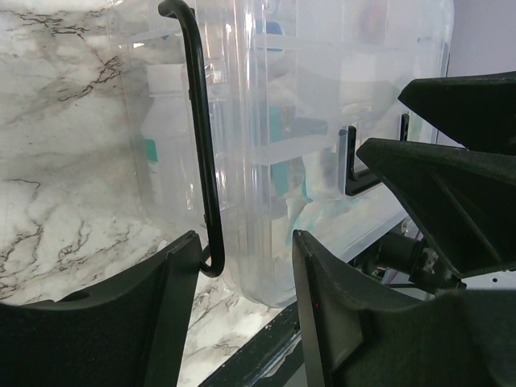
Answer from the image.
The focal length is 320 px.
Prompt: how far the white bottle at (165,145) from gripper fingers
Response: about 0.111 metres

